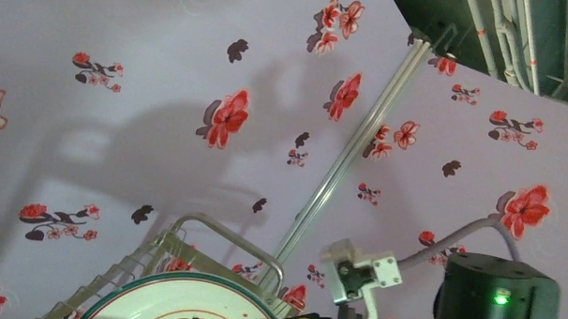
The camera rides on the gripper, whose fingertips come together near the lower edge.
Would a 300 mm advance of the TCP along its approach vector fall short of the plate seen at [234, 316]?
Nope
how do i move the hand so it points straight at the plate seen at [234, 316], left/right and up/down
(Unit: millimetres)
56 mm to the left; 152 mm down
